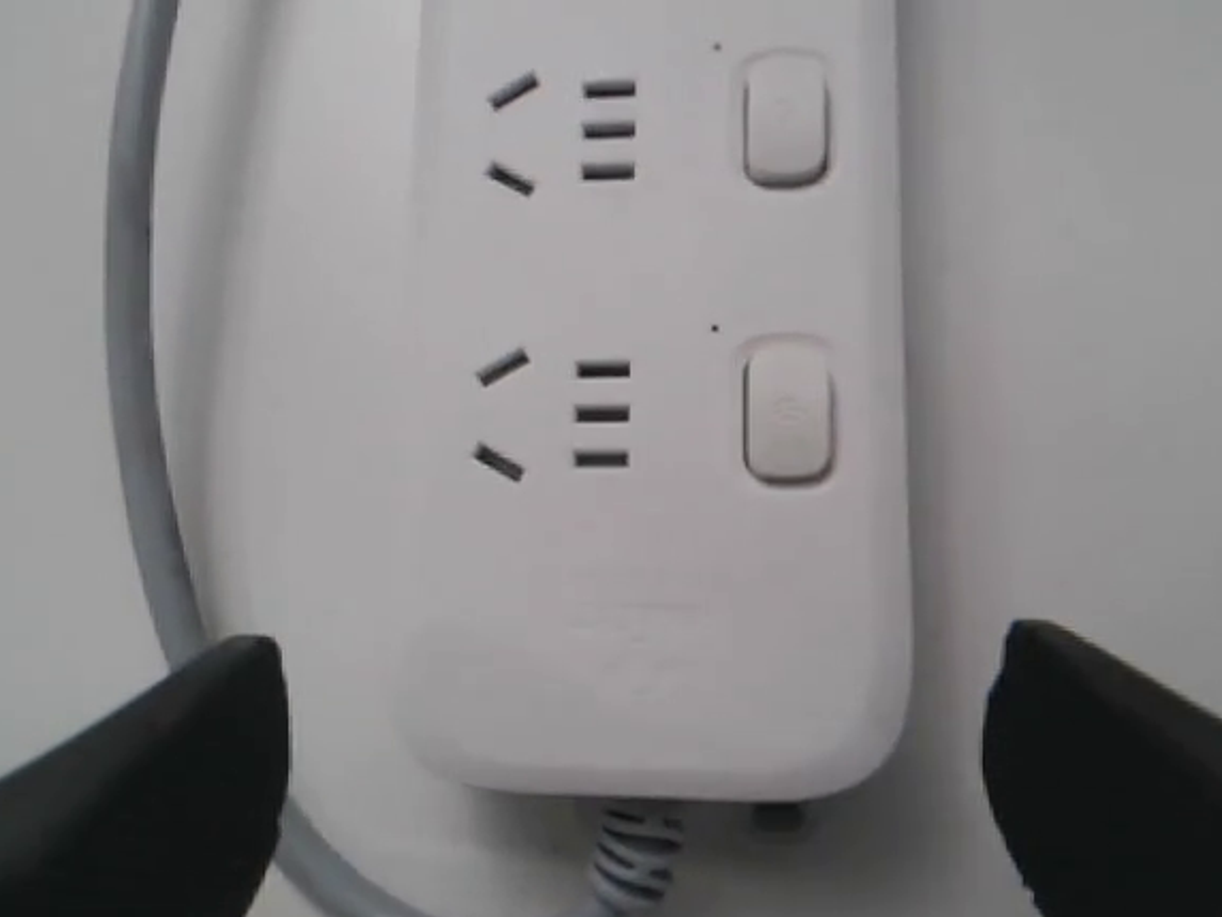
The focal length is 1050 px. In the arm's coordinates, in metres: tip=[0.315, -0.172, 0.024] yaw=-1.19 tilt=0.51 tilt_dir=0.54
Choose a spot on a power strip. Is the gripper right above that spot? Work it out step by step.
Power strip: at (663, 644)
Going straight down, the gripper lands at: (648, 734)
Error right in the picture ~ 0.001 m
Error up in the picture ~ 0.011 m
Picture right, in the arm's axes = (cos(yaw), sin(yaw)) = (cos(-1.19), sin(-1.19)) = (0.372, -0.928)
Picture up, in the arm's axes = (-sin(yaw), cos(yaw)) = (0.928, 0.372)
Move = error right * picture right + error up * picture up = 0.001 * (0.372, -0.928) + 0.011 * (0.928, 0.372) = (0.011, 0.003) m
Target = tip + move = (0.315, -0.172) + (0.011, 0.003) = (0.326, -0.169) m
Length of the move = sqrt(0.011**2 + 0.003**2) = 0.011 m
Lined up (within 0.02 m)? 0.011 < 0.02, so yes
